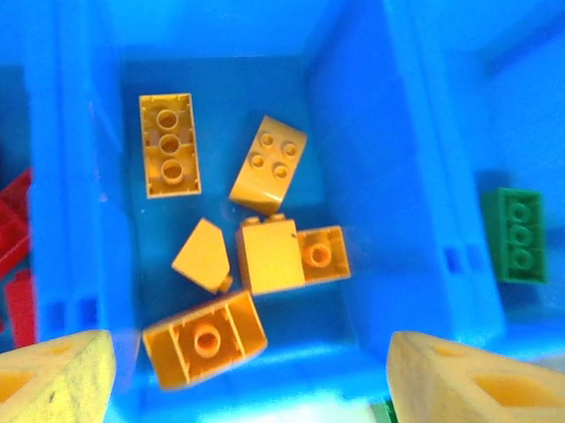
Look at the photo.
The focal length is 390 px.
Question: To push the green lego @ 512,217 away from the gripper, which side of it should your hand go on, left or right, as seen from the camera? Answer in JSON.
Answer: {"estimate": "left"}

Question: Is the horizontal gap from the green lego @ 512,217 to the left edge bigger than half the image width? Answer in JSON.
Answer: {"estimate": "yes"}

